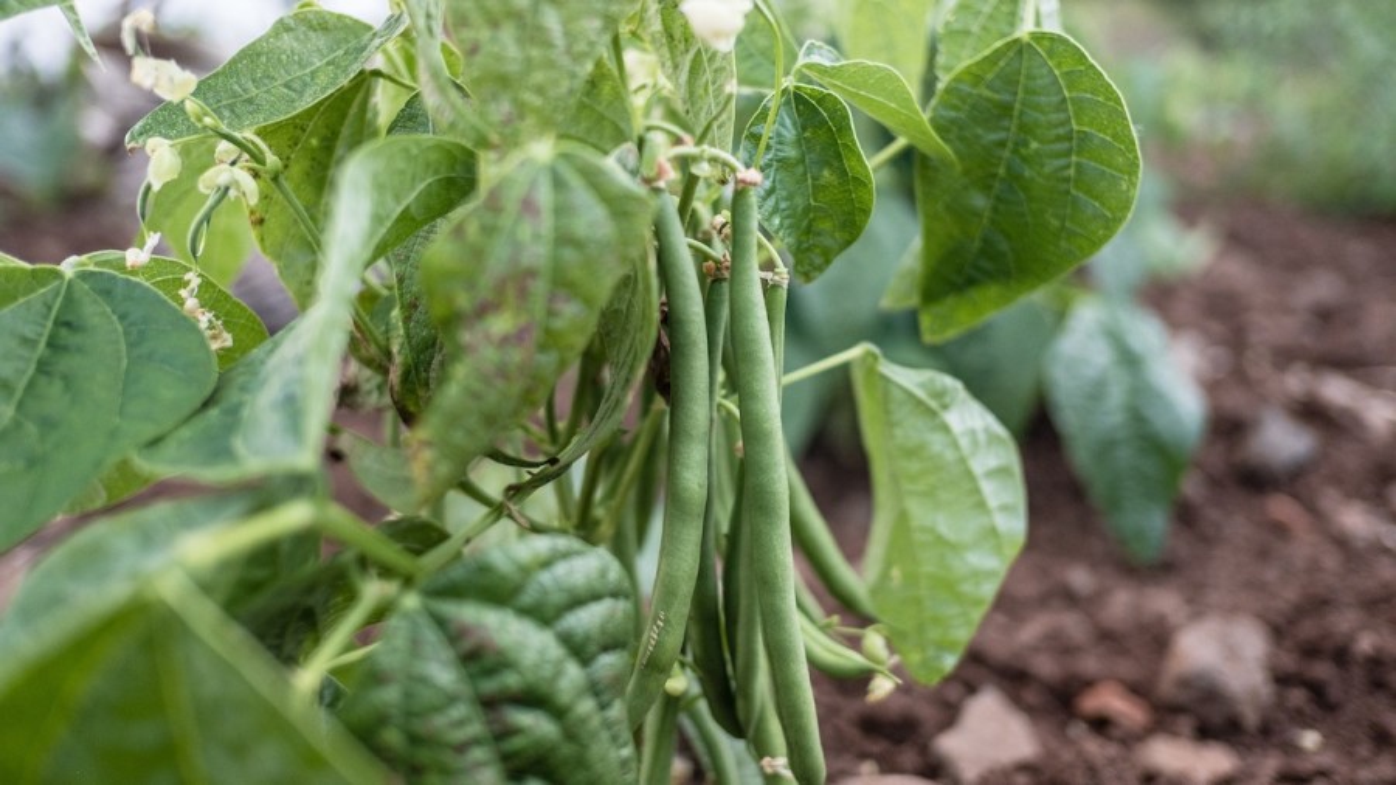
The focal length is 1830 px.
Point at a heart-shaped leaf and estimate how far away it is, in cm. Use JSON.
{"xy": [521, 298], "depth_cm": 38.2}
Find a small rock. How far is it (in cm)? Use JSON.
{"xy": [1219, 670], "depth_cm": 71.7}
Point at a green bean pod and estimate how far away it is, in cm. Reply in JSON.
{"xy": [681, 467], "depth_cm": 44.3}
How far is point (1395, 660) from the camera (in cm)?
73.5
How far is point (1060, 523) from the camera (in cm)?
99.6
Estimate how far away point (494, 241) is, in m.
0.383
